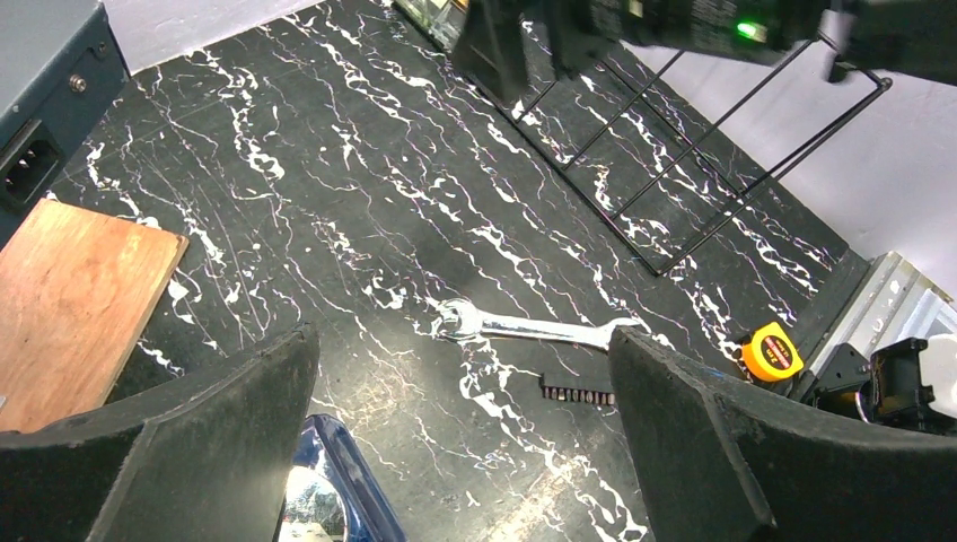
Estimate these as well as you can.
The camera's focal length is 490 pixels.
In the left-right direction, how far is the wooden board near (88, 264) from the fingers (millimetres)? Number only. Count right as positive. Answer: -335
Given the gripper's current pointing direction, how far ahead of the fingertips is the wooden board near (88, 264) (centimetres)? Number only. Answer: 19.8
